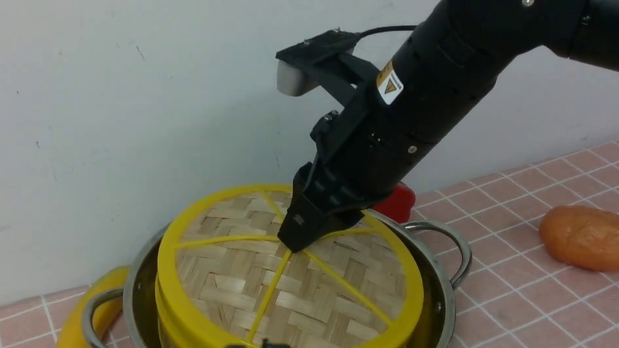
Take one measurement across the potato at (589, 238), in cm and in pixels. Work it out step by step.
Actual span ≈ 6.3 cm
Opposite edges: (582, 268), (598, 209)
Apparent span = sqrt((598 - 582)^2 + (268 - 209)^2) = 61 px
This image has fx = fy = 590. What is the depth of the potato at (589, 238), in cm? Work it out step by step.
Distance from the camera = focal length * actual span / apparent span = 590 * 6.3 / 61 = 60.9 cm
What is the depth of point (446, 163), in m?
0.73
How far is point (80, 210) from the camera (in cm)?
54.1
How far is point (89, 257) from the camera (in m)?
0.58
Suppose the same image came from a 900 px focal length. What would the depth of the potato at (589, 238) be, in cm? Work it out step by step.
Distance from the camera = focal length * actual span / apparent span = 900 * 6.3 / 61 = 93.0 cm
